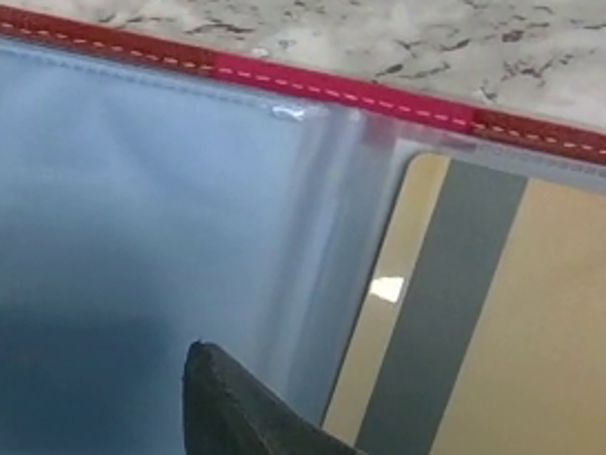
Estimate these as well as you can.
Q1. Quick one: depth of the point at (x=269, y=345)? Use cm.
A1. Estimated at 16.8 centimetres.

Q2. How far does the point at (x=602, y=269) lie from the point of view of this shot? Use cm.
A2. It's 17.4 centimetres away.

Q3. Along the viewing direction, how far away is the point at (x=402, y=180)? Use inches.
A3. Roughly 6.6 inches from the viewpoint.

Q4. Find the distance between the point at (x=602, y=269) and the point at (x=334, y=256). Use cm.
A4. It comes to 4.4 centimetres.

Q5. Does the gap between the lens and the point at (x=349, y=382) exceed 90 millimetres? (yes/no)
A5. yes

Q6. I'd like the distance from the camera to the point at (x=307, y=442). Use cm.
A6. Estimated at 10.3 centimetres.

